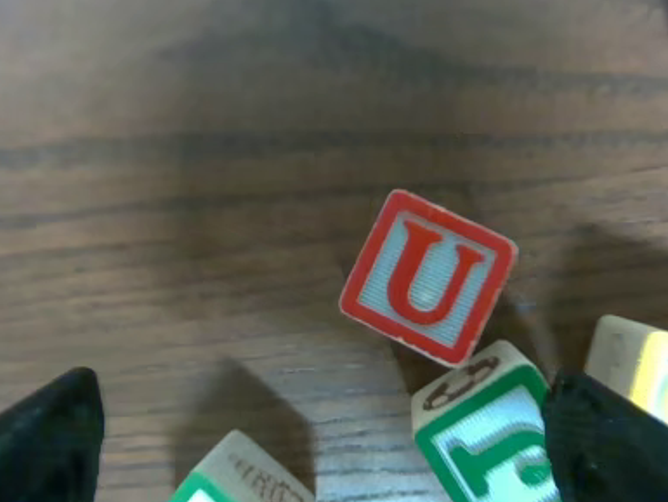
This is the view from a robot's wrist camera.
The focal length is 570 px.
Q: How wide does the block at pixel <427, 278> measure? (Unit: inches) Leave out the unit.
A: 1.2
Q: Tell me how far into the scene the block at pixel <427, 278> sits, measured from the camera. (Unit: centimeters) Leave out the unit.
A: 12.2
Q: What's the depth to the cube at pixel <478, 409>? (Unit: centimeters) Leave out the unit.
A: 11.8
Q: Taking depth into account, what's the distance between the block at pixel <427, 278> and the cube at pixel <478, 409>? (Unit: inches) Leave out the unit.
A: 1.1
